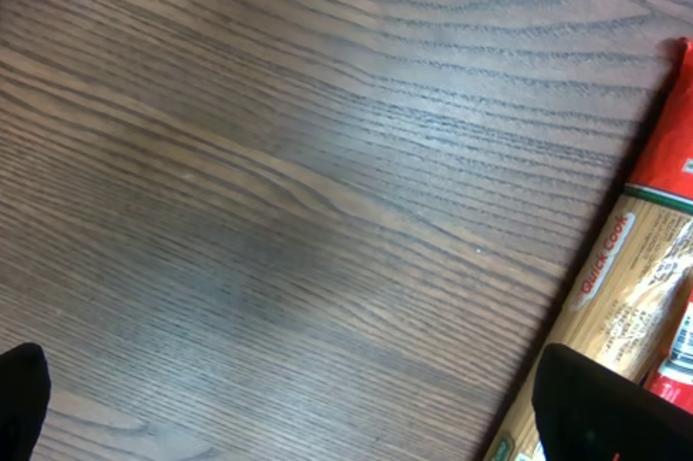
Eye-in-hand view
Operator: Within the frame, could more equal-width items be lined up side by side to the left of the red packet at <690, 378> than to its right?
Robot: Yes
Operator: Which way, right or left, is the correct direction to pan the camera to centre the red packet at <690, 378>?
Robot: Right
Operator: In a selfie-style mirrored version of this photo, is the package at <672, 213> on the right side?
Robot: No
